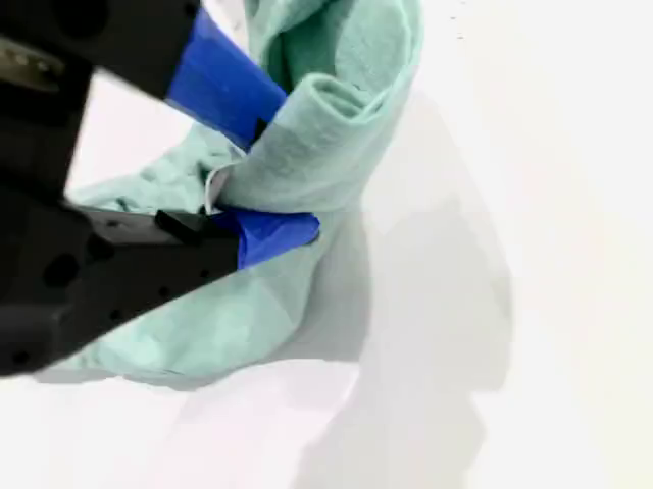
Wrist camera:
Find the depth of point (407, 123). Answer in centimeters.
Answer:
19.9 cm.
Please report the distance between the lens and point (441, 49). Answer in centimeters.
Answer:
20.8 cm.
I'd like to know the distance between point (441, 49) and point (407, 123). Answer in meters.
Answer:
0.045 m.
